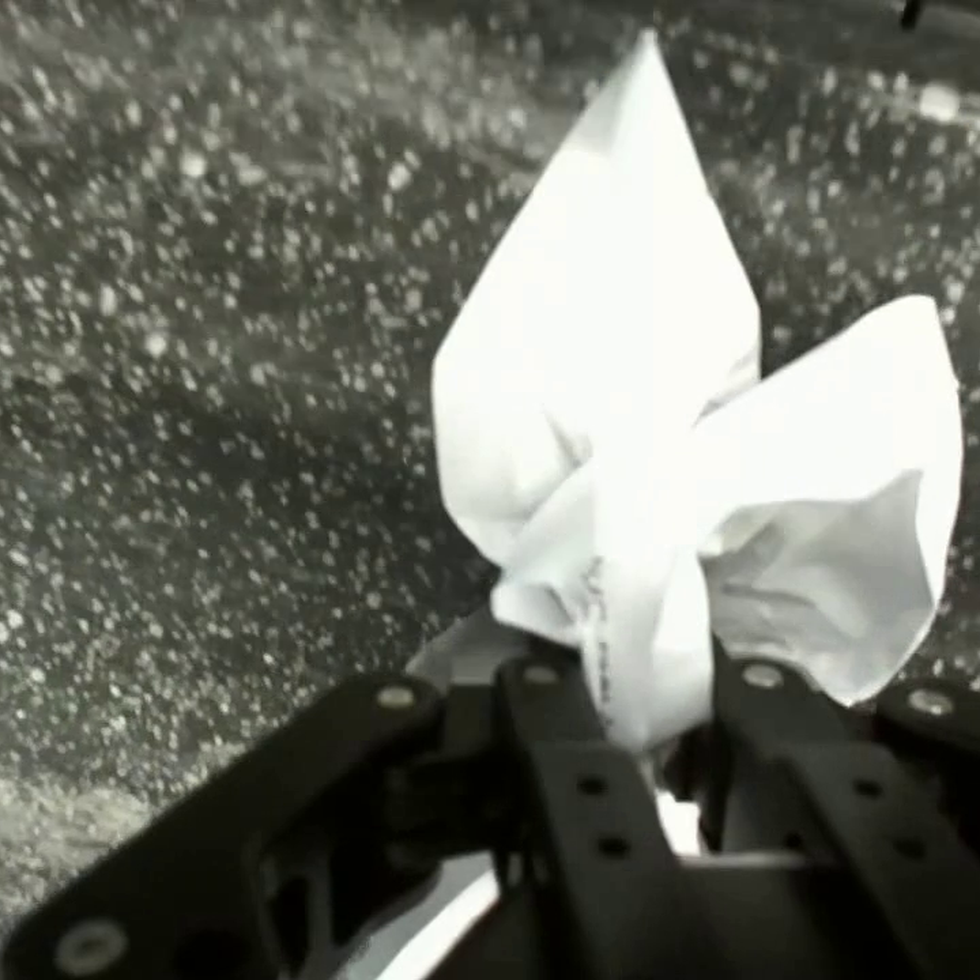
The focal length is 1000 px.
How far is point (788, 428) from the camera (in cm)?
13.6
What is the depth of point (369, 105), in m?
0.14
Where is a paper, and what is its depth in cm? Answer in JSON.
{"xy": [694, 501], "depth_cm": 13.5}
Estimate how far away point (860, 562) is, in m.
0.14
